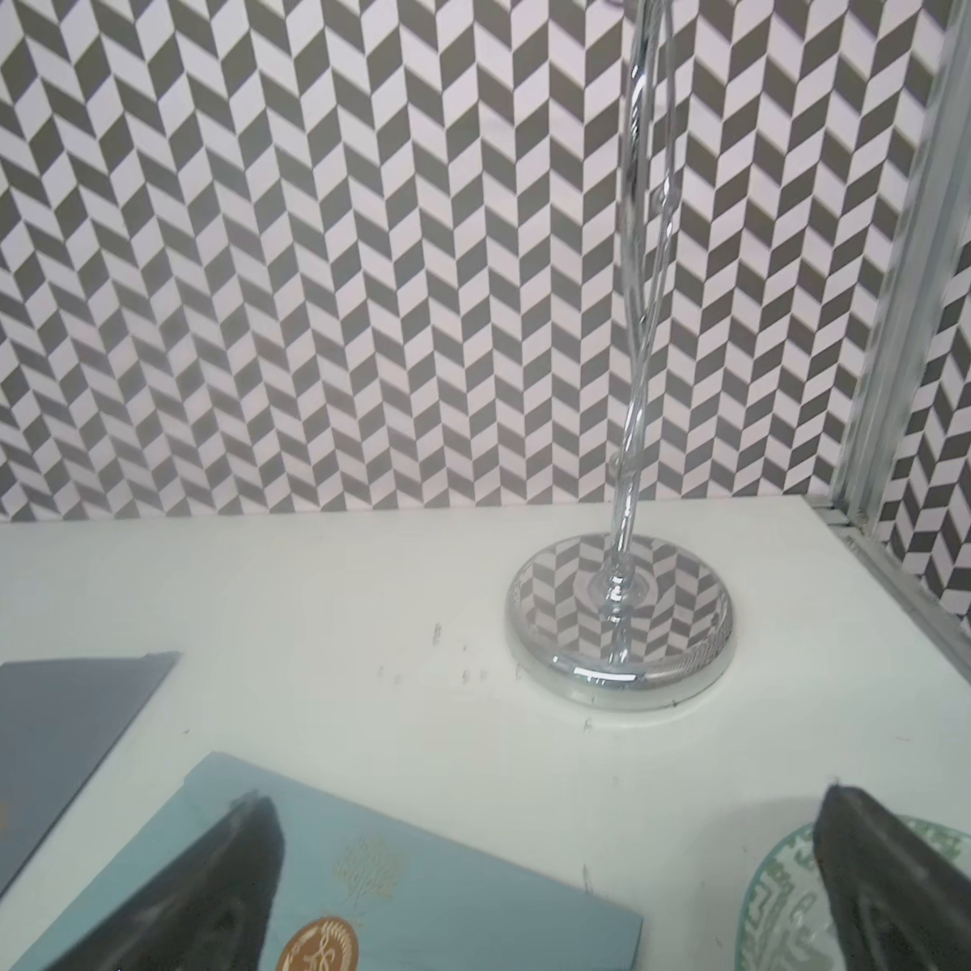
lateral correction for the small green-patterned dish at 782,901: Right.
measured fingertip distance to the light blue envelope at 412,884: 6.1 inches.
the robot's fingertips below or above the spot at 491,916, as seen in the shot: Above.
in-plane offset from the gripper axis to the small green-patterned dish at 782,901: Right: 3.9 inches / down: 4.9 inches.
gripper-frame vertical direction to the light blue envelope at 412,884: Down.
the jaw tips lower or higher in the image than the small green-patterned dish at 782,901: Higher.
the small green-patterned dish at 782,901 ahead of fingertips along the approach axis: 2.3 inches.
